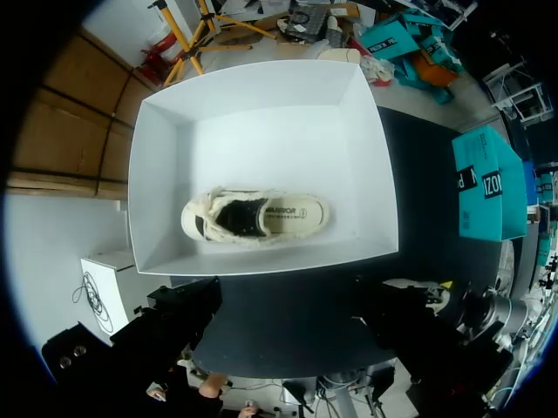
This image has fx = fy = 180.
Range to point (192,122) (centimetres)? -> Around 33.1 cm.
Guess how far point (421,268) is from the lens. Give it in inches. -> Point (421,268) sits about 13.9 in away.
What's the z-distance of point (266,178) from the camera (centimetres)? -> Roughly 34.0 cm from the viewpoint.
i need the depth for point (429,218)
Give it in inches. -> Point (429,218) sits about 13.8 in away.
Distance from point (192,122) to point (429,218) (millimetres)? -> Best guess: 596 mm.
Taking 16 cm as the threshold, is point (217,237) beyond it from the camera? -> Yes
